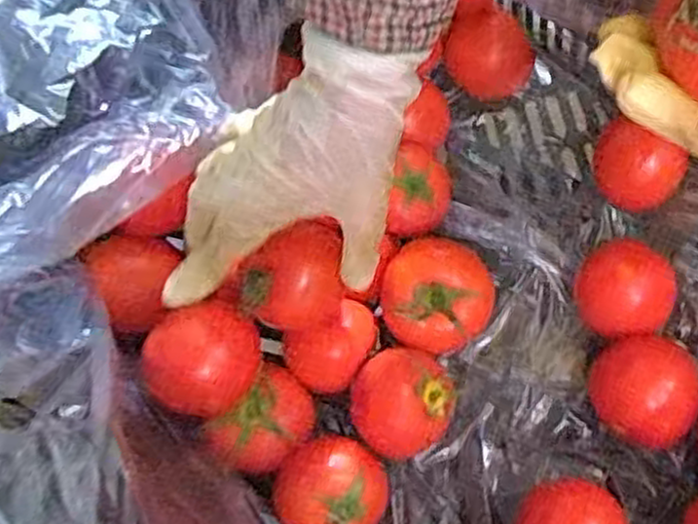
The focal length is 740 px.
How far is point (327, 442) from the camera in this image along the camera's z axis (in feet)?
1.524

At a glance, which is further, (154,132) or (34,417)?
(154,132)

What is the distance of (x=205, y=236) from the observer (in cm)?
41.3

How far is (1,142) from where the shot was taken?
38.8cm

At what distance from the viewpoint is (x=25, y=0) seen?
0.417 m

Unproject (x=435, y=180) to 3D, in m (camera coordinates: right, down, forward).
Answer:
(0.062, -0.056, 0.510)

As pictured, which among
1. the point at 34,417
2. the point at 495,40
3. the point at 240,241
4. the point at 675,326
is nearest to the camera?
the point at 34,417

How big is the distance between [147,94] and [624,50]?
0.271 metres

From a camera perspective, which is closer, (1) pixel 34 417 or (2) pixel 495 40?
(1) pixel 34 417

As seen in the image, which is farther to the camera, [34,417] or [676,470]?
[676,470]

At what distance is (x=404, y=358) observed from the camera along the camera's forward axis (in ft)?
1.526

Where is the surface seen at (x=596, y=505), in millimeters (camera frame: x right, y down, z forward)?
(138, 134, 408)

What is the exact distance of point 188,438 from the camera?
46.2 cm

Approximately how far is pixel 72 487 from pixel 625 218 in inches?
14.19

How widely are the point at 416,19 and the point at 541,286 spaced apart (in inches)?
8.99

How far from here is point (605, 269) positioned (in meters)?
0.459

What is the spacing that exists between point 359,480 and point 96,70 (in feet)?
0.860

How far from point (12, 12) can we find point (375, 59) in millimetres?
186

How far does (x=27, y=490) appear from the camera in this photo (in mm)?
312

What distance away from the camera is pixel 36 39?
0.411 meters

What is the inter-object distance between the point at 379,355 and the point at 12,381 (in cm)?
19.8

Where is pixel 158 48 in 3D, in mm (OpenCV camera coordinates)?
(-101, -120, 435)

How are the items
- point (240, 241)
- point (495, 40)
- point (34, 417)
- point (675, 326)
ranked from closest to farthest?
point (34, 417) < point (240, 241) < point (675, 326) < point (495, 40)
